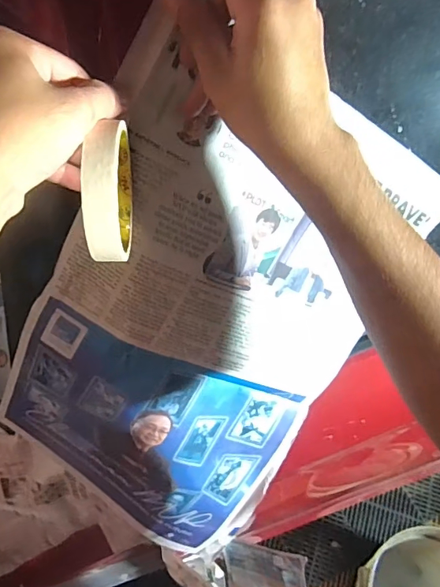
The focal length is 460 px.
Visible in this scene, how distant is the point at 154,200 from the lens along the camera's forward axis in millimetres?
346

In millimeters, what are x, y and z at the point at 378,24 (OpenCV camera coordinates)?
(119, -202, 346)

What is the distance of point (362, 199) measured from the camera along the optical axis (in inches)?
11.01

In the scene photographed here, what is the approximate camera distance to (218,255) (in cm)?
38.6

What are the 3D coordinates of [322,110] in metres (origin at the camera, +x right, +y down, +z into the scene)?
(0.061, -0.109, 0.273)

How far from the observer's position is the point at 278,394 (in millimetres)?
497

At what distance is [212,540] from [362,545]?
0.87 metres

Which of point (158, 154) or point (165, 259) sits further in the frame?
point (165, 259)

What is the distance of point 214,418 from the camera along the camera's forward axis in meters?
0.48

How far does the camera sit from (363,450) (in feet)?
3.69

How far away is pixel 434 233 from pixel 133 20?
1.105ft

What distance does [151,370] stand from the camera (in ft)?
1.41

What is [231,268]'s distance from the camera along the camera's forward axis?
397 mm

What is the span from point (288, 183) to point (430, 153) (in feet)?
0.66

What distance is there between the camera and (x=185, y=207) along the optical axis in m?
0.36

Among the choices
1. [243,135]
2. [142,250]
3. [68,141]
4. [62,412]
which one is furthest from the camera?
[62,412]

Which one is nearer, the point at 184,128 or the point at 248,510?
the point at 184,128

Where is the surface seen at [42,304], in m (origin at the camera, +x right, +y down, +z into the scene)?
(-0.157, 0.009, 0.406)

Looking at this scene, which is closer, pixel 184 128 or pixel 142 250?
pixel 184 128

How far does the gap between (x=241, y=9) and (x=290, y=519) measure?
48.00 inches

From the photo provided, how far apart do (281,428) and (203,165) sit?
0.31m

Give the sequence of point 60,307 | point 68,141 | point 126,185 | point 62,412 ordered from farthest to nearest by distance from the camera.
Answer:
point 62,412 → point 60,307 → point 126,185 → point 68,141

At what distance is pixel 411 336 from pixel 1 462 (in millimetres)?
721
